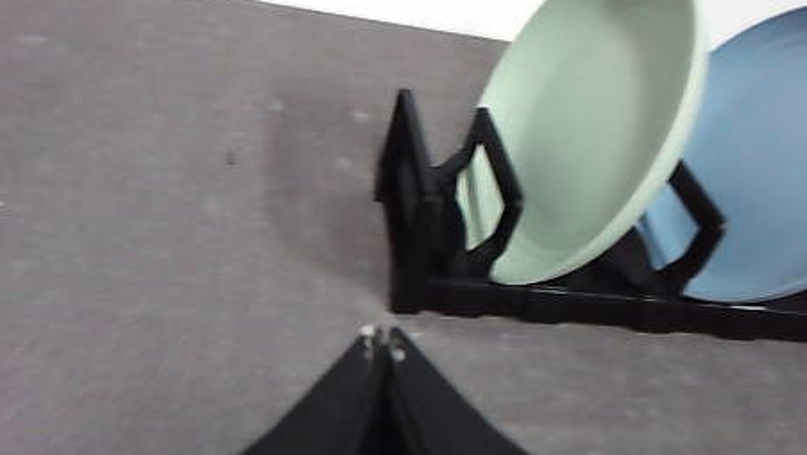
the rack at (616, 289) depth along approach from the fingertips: 31.0 cm
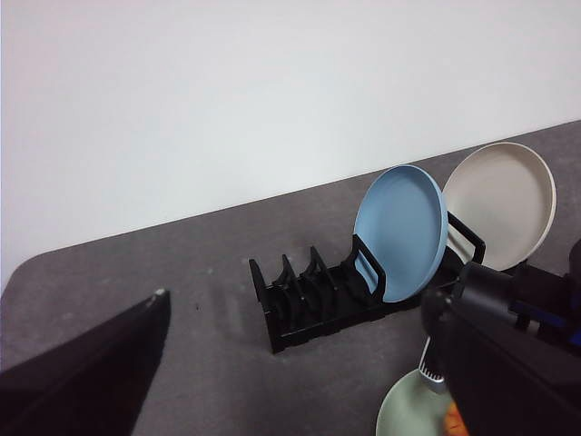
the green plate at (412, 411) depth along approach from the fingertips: 25.4 cm
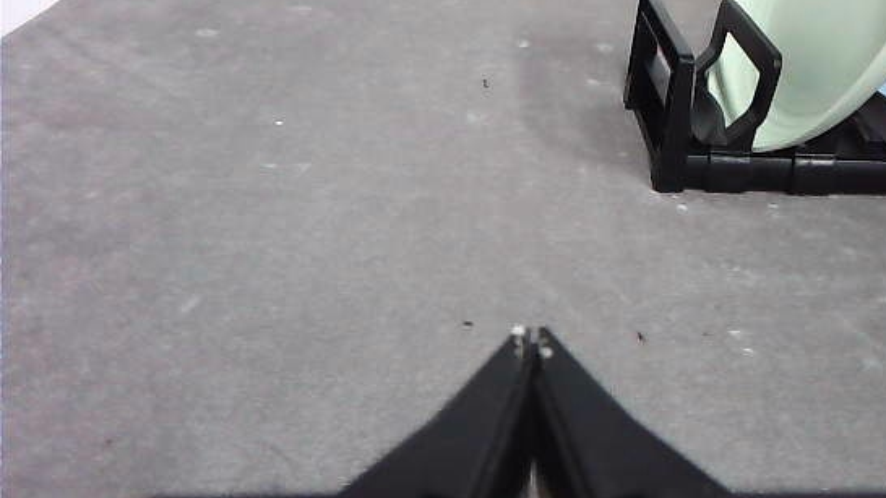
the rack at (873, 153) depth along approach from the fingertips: 30.4 cm
